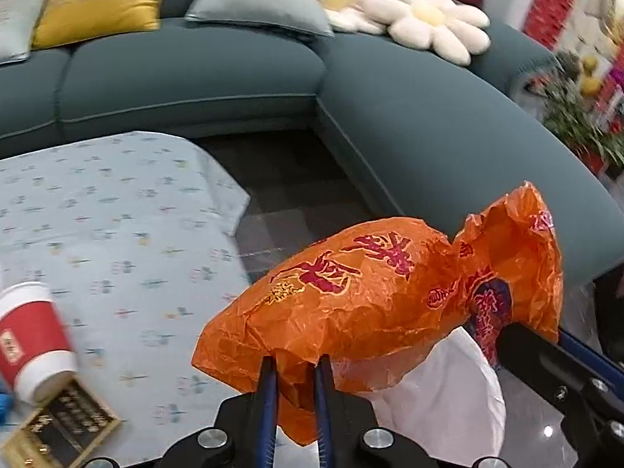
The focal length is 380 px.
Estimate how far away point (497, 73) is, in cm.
112.9
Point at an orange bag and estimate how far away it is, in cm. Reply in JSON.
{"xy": [373, 295], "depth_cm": 13.3}
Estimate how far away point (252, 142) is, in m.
1.251
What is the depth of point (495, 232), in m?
0.141
